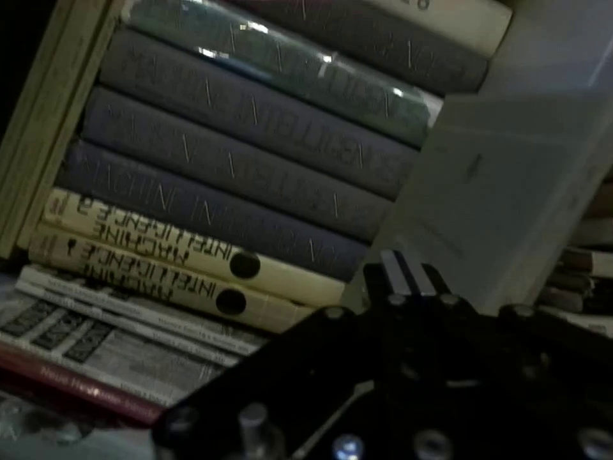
how far is pixel column 214, row 285 from pixel column 230, row 101 in real life
Give it in cm. Digits only. 13.9
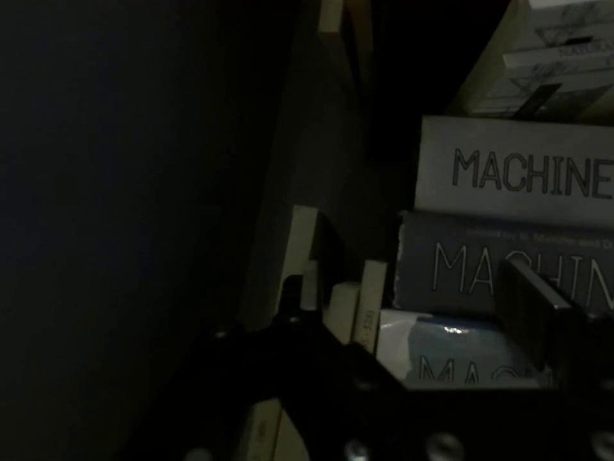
how far is pixel column 396, row 257 from pixel column 523, row 339 in real life
Give it in cm. Digits only. 5.2
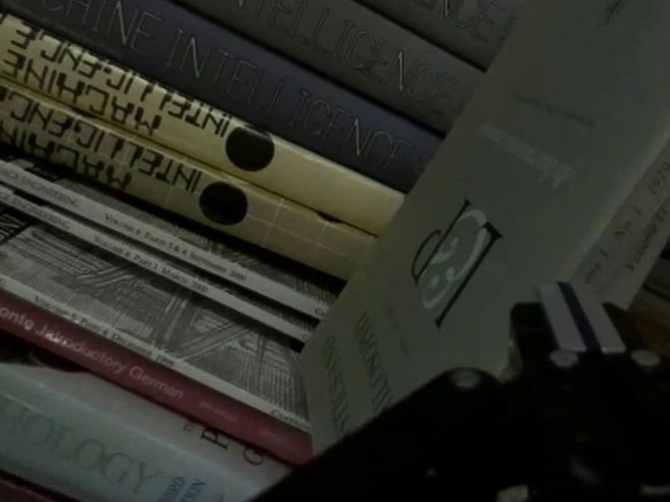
how far is pixel column 551, row 180 from pixel column 383, row 264 in real life
Give it in cm. Digits only. 11.4
